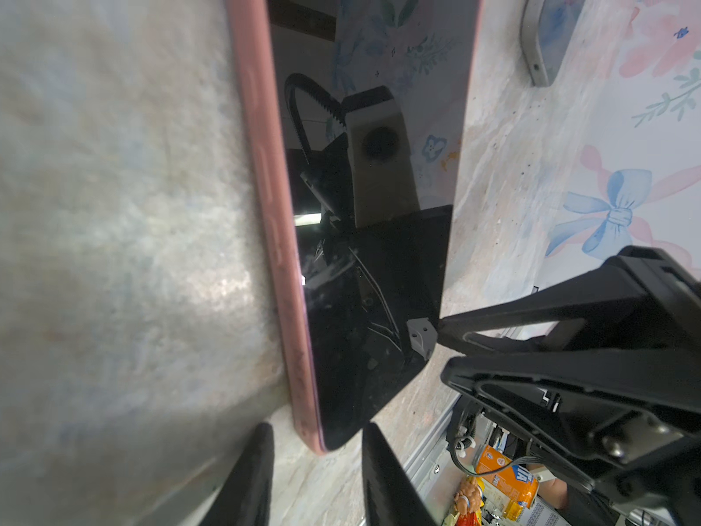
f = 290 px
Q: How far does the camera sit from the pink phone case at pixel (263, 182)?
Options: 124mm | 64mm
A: 64mm
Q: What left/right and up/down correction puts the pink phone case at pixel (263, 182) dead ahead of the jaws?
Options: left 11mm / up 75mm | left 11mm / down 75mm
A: left 11mm / up 75mm
